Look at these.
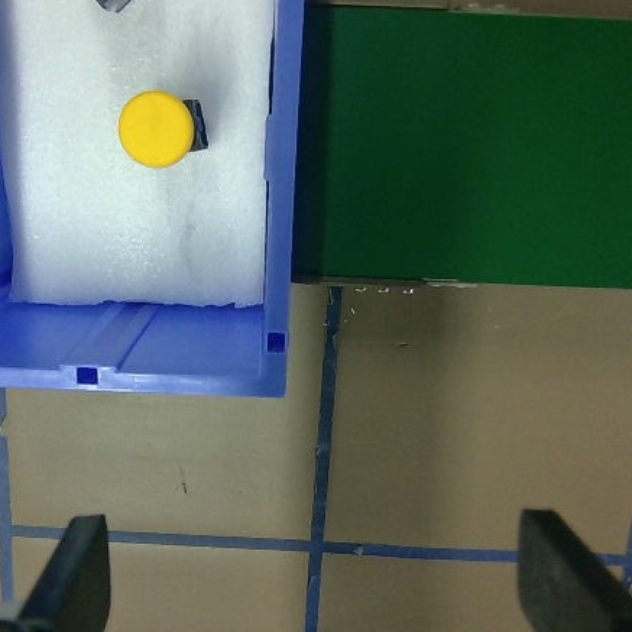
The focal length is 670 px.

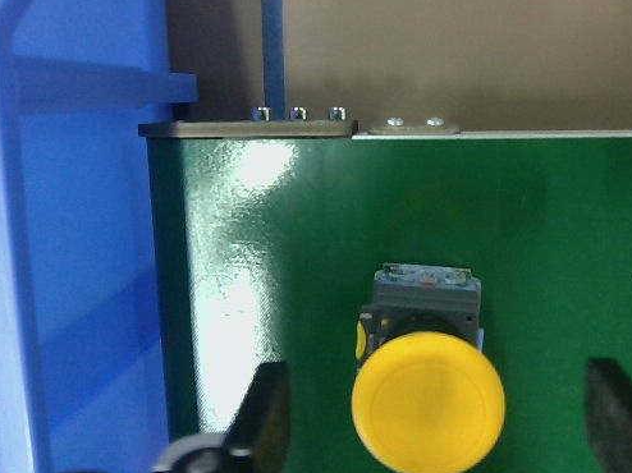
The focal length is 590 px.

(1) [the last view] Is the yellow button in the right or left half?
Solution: right
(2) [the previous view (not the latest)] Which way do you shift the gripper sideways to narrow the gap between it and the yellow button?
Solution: left
